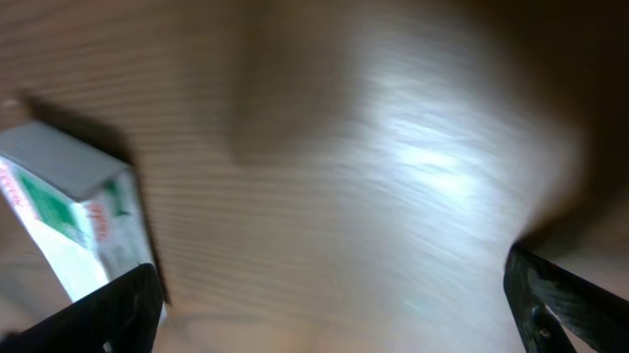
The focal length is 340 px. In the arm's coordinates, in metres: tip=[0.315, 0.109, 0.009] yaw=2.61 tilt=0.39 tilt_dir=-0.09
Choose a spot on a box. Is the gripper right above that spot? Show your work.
Box: pixel (66, 184)
Spot straight below the gripper: (349, 229)
Error right in the image ~ -0.096 m
Error up in the image ~ 0.010 m
Image right, in the arm's axes = (cos(yaw), sin(yaw)) = (cos(2.61), sin(2.61)) = (-0.862, 0.507)
Image up, in the arm's axes = (-sin(yaw), cos(yaw)) = (-0.507, -0.862)
Move = error right * image right + error up * image up = -0.096 * (-0.862, 0.507) + 0.010 * (-0.507, -0.862) = (0.078, -0.057) m
New position = tip + move = (0.315, 0.109) + (0.078, -0.057) = (0.393, 0.052) m
Length of the move = sqrt(0.078**2 + (-0.057)**2) = 0.097 m
Lined up (within 0.02 m)? 0.097 >= 0.02, so no
